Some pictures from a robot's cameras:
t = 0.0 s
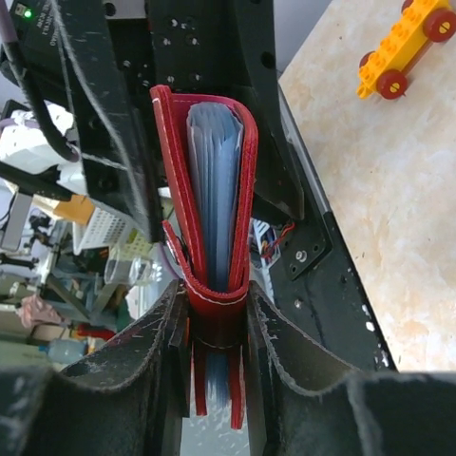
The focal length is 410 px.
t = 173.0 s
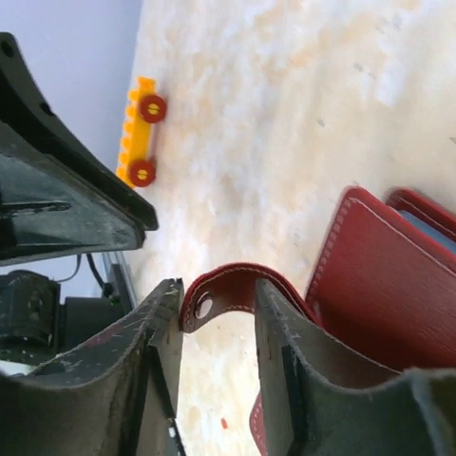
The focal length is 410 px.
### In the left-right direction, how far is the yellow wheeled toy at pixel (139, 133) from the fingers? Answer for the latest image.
Close to 83 mm left.

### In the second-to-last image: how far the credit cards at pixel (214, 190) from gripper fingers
Distance is 43 mm.

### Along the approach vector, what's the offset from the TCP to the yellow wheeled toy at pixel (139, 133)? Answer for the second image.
The yellow wheeled toy at pixel (139, 133) is 257 mm ahead.

